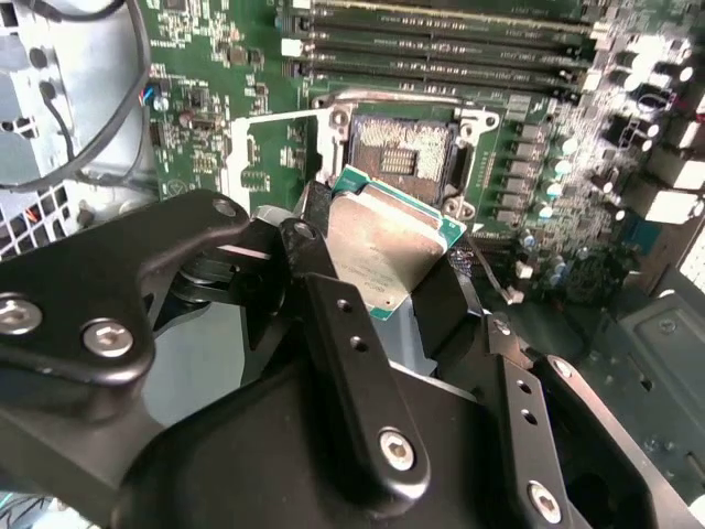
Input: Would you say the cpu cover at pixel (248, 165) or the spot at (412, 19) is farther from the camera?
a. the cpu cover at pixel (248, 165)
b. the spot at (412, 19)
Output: a
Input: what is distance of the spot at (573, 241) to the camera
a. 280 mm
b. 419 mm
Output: a
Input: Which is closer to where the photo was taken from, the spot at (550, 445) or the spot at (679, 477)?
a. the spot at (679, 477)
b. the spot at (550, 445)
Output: b
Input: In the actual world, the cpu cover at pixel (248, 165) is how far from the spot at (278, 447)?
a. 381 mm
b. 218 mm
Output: b
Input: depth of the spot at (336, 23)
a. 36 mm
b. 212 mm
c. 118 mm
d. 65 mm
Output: b
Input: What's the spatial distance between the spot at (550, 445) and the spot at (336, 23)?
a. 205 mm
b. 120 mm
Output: a
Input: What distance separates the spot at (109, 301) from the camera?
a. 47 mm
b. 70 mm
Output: b
